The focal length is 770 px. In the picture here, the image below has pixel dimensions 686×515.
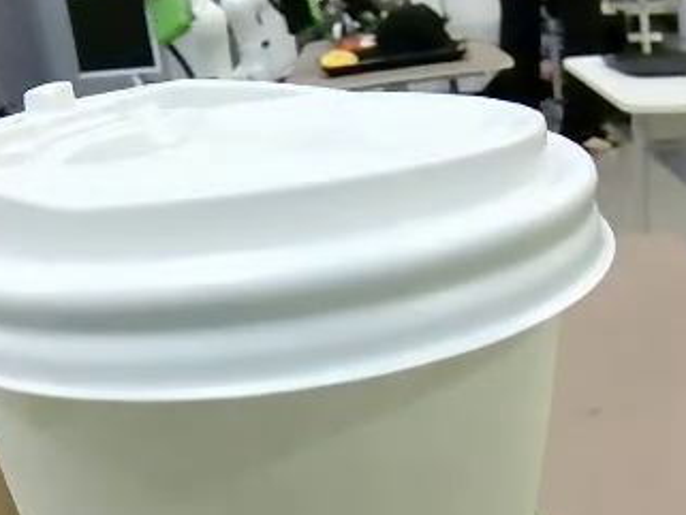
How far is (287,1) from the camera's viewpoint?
0.437m

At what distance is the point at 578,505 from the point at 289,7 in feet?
1.121

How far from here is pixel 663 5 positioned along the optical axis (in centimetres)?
456.5

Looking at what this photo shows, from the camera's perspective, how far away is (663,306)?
658mm

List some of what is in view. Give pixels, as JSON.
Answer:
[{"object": "cup", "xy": [261, 434]}]

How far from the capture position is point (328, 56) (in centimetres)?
211.1

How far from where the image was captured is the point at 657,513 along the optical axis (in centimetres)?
42.3

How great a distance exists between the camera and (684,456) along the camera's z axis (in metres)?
0.468

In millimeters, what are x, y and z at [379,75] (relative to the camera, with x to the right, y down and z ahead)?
(98, -464, 1962)

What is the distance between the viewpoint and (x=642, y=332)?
2.036 feet

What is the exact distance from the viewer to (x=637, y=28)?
4.558 meters

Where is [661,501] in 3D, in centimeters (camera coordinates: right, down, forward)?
(19.7, 14.4, 43.4)
